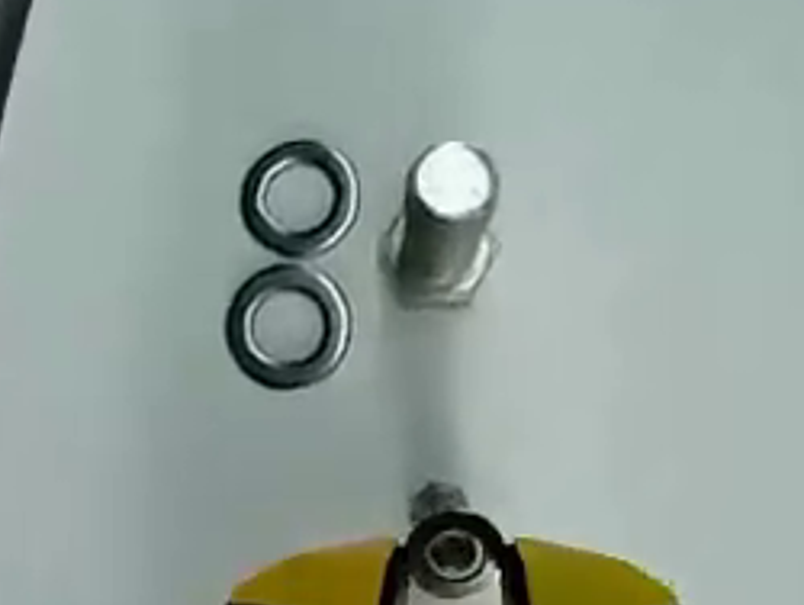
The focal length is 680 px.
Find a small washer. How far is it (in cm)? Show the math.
Location: (303, 152)
Endpoints: (300, 139), (300, 255)
Size in pixels = 255 − 139 = 116 px
True size ≈ 3.6 cm
Distance = focal length × true size / size in pixels = 680 × 3.6 / 116 = 21.1 cm
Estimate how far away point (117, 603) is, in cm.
17.1
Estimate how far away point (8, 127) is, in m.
0.21
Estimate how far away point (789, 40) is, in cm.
22.4
